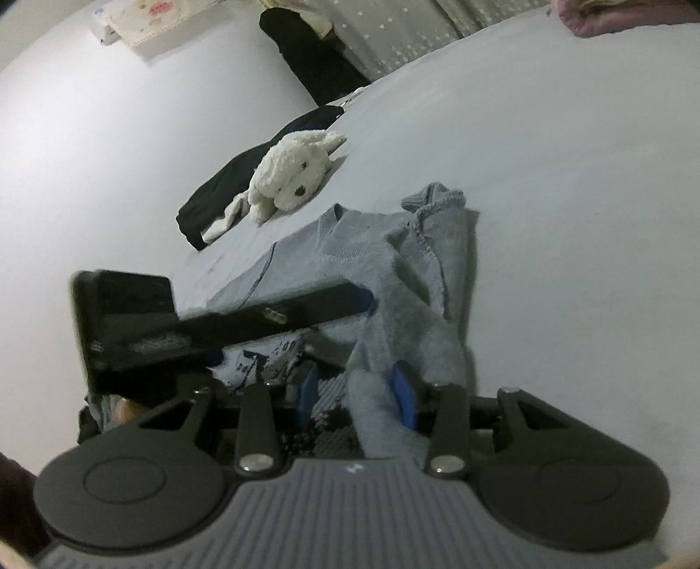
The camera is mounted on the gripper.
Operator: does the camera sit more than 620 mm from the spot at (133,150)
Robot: yes
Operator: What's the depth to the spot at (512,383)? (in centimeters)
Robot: approximately 13.3 cm
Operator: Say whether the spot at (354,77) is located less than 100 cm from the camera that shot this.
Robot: no
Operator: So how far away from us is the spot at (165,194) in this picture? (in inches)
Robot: approximately 65.5 in
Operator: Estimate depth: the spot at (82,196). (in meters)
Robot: approximately 1.347 m
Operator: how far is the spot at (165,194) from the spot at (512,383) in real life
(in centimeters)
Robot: approximately 204.7 cm
